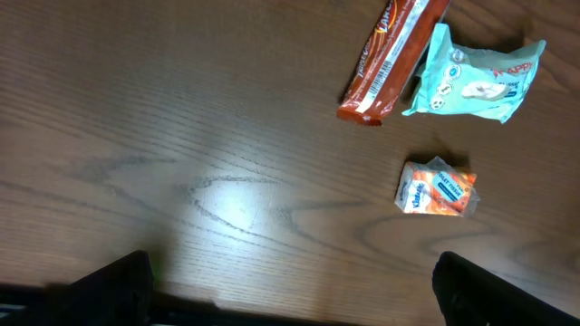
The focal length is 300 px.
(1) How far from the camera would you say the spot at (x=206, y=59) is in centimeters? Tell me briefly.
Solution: Depth: 26.5 centimetres.
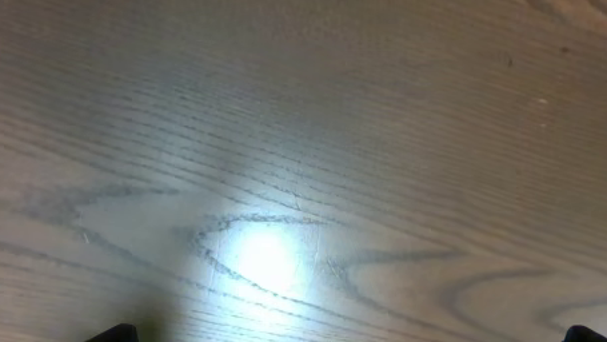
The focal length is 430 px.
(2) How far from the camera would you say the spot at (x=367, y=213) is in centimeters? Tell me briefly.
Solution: Depth: 32.0 centimetres.
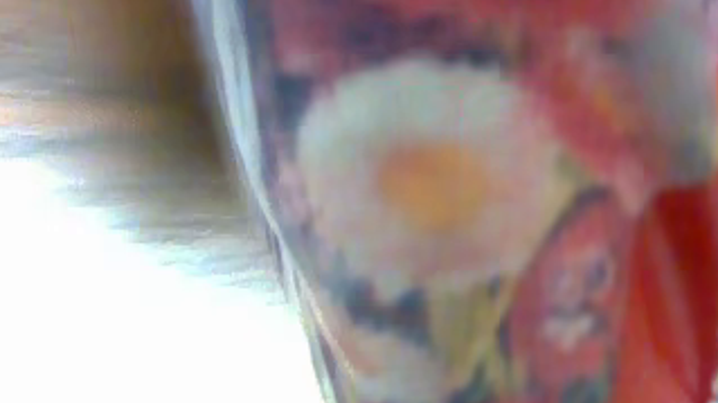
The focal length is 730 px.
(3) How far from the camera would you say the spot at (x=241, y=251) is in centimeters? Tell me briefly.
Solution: Depth: 11.8 centimetres.
